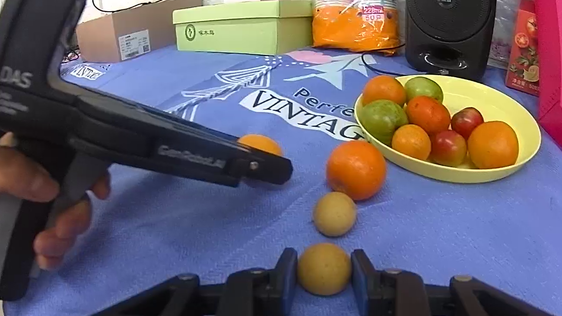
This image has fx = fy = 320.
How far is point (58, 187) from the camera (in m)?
0.123
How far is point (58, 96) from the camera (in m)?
0.092
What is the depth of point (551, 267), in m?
0.155
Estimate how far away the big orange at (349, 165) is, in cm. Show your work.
Real size ≈ 4.0 cm
Edge pixels: (329, 155), (384, 183)
Size in the image = √((384 − 329)² + (183 − 155)²) = 62 px
Depth = focal length × real size / size in the image = 320 × 4.0 / 62 = 20.6 cm
